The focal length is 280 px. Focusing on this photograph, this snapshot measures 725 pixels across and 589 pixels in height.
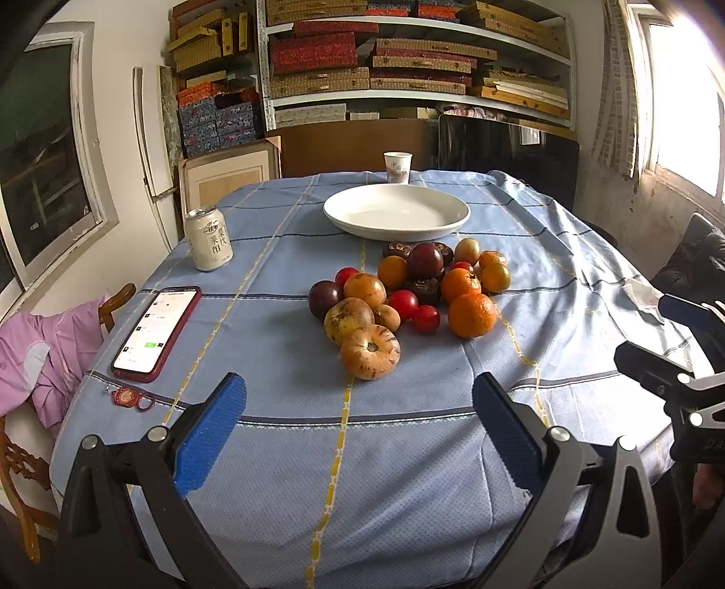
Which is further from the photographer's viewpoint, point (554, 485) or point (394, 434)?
point (394, 434)

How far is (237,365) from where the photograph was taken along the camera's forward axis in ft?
0.793

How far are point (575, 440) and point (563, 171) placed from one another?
1871mm

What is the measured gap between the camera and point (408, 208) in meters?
0.523

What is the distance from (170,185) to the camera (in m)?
1.304

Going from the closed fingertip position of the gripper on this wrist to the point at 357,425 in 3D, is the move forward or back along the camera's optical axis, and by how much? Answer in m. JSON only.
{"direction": "forward", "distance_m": 0.052}

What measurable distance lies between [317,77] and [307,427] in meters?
1.566

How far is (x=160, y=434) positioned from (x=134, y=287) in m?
0.712

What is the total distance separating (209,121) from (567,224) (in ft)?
5.982

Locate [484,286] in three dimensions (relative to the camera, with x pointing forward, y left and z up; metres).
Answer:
(0.314, -0.153, 0.015)

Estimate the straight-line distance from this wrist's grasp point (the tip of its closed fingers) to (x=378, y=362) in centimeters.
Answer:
8.1

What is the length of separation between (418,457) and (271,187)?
2.500ft

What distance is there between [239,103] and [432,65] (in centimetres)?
114.7

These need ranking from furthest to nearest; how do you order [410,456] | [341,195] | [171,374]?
[341,195], [171,374], [410,456]

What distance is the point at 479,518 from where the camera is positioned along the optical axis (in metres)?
0.113

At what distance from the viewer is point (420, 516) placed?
12.1cm

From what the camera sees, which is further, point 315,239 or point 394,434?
point 315,239

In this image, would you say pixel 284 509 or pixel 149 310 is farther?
pixel 149 310

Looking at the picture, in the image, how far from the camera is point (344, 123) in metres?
1.283

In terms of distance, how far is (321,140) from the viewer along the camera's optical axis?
1.326 m

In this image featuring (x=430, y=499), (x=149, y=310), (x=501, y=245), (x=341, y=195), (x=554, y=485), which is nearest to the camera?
(x=554, y=485)

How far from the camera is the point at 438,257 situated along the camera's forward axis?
0.965 feet

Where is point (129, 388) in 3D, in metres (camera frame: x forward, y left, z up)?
(0.206, 0.239, -0.094)

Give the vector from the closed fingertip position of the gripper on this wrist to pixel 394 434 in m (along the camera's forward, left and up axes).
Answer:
(0.042, -0.025, -0.058)

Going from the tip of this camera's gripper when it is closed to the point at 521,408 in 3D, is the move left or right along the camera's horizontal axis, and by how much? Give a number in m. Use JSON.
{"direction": "right", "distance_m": 0.054}

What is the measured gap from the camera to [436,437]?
16.6 cm

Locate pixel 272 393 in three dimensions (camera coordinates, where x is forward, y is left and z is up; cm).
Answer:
(21.4, 7.1, -7.9)
